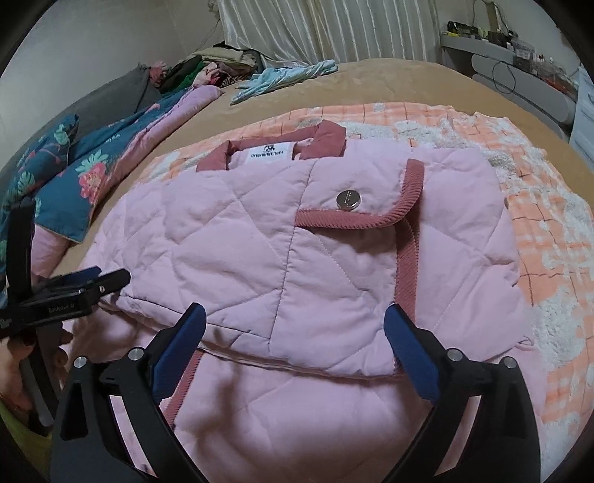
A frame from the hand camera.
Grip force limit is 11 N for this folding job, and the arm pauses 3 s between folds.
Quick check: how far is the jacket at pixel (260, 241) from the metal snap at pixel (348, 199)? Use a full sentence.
Measured point to point, the jacket at pixel (260, 241) and the metal snap at pixel (348, 199) are 59 millimetres apart.
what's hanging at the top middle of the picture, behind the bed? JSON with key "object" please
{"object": "curtain"}
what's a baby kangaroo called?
A joey
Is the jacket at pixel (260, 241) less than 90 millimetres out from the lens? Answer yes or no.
No.
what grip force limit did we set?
11 N
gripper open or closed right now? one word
Open
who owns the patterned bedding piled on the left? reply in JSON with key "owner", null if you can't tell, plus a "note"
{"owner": null, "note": "can't tell ownership from a photo"}
